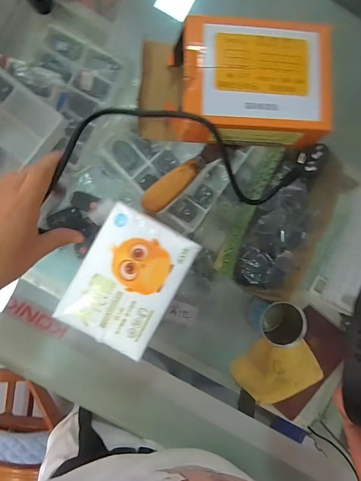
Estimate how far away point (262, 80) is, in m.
0.289
